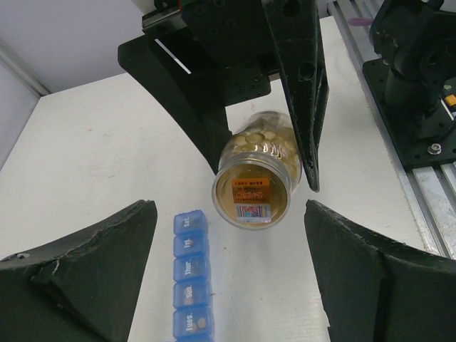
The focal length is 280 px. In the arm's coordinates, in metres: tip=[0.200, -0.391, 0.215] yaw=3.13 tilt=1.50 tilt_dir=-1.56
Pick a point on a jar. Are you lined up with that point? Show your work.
Jar: pixel (260, 167)
Where the gripper would land if it went straight down: (283, 290)
Error right in the image ≈ 0.022 m, after correcting for the viewing angle (in raw pixels, the point is left of the landing spot)
Error up in the image ≈ 0.010 m
Image right, in the arm's axes = (cos(yaw), sin(yaw)) = (cos(3.13), sin(3.13)) = (-1.000, 0.012)
Image up, in the arm's axes = (-sin(yaw), cos(yaw)) = (-0.012, -1.000)
Move = error right · image right + error up · image up = 0.022 · (-1.000, 0.012) + 0.010 · (-0.012, -1.000) = (-0.022, -0.010) m
Goal = tip + move = (0.200, -0.391) + (-0.022, -0.010) = (0.178, -0.401) m
Length of the move = √((-0.022)² + (-0.010)²) = 0.024 m
Lined up (within 0.02 m)? 0.024 ≥ 0.02, so no
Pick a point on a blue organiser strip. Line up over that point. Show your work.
Blue organiser strip: pixel (192, 318)
Where the gripper would land if it went straight down: (283, 290)
Error right in the image ≈ -0.094 m
Error up in the image ≈ -0.027 m
Image right, in the arm's axes = (cos(yaw), sin(yaw)) = (cos(3.13), sin(3.13)) = (-1.000, 0.012)
Image up, in the arm's axes = (-sin(yaw), cos(yaw)) = (-0.012, -1.000)
Move = error right · image right + error up · image up = -0.094 · (-1.000, 0.012) + (-0.027) · (-0.012, -1.000) = (0.094, 0.026) m
Goal = tip + move = (0.200, -0.391) + (0.094, 0.026) = (0.294, -0.365) m
Length of the move = √(0.094² + 0.026²) = 0.098 m
Lined up to begin with (within 0.02 m)? 0.098 ≥ 0.02, so no
